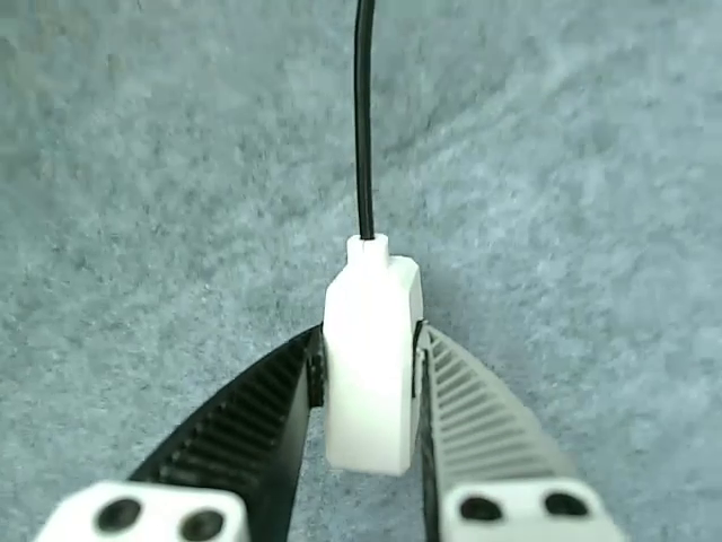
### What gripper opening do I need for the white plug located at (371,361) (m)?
0.022

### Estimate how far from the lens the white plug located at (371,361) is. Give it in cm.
12.6

